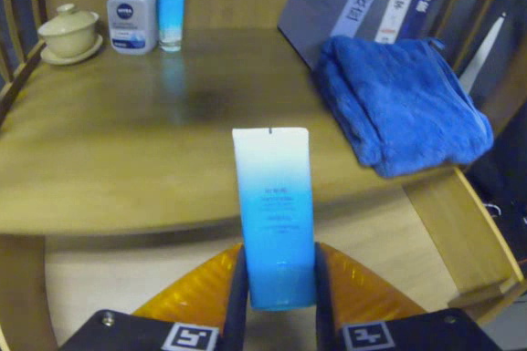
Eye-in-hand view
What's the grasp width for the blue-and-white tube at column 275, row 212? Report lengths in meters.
The blue-and-white tube at column 275, row 212: about 0.032 m.
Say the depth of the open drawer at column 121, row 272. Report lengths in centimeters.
Depth: 25.9 cm.
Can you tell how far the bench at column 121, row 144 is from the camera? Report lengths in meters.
It's 0.240 m away.
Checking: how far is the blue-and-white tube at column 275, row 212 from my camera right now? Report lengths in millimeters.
Around 128 mm.
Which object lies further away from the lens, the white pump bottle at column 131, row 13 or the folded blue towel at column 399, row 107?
The farther one is the white pump bottle.
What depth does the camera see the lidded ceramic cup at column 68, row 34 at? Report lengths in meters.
Looks like 0.273 m.
